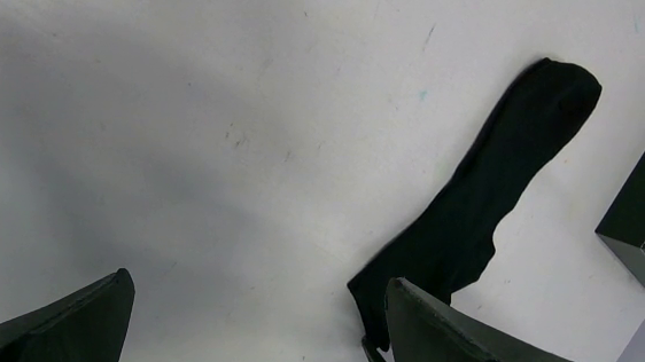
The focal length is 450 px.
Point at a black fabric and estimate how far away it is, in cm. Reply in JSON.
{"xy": [444, 251], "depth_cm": 34.4}
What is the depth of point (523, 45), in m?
0.307
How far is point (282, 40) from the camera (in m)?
0.215
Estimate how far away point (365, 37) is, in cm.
23.8
